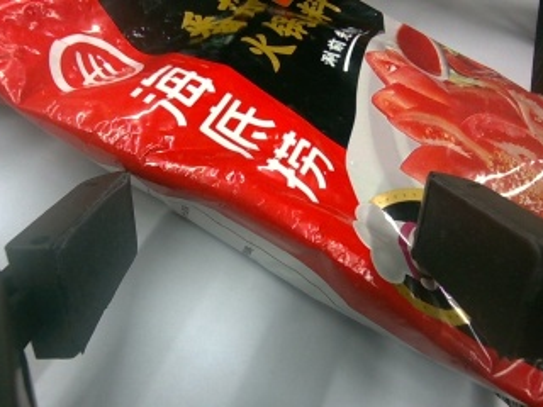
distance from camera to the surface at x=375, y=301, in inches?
Around 3.5 inches

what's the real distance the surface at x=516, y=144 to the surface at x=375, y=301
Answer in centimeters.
Around 8.0 centimeters

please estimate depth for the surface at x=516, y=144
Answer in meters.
Around 0.126 meters

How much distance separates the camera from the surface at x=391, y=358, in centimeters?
Around 11.5 centimeters

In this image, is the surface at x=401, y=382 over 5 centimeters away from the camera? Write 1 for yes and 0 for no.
1

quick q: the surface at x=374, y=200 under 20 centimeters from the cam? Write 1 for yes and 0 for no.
1

